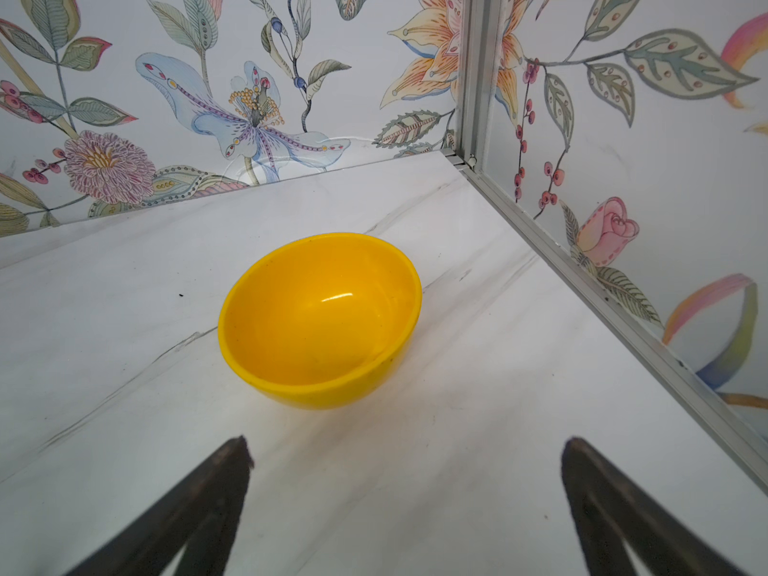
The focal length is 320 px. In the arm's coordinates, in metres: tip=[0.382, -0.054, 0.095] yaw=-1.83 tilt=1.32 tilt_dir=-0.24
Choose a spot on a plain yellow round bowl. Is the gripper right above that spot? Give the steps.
Plain yellow round bowl: pixel (322, 319)
Going straight down, the gripper lands at: (408, 536)
Offset right in the image ≈ -0.057 m
Offset up in the image ≈ 0.112 m
Image right, in the arm's axes = (cos(yaw), sin(yaw)) = (cos(-1.83), sin(-1.83)) = (-0.256, -0.967)
Image up, in the arm's axes = (-sin(yaw), cos(yaw)) = (0.967, -0.256)
Move = offset right × image right + offset up × image up = -0.057 × (-0.256, -0.967) + 0.112 × (0.967, -0.256) = (0.123, 0.026) m
New position = tip + move = (0.382, -0.054) + (0.123, 0.026) = (0.505, -0.028) m
Distance to move = √(0.123² + 0.026²) = 0.126 m
Lined up (within 0.02 m)? 0.126 ≥ 0.02, so no
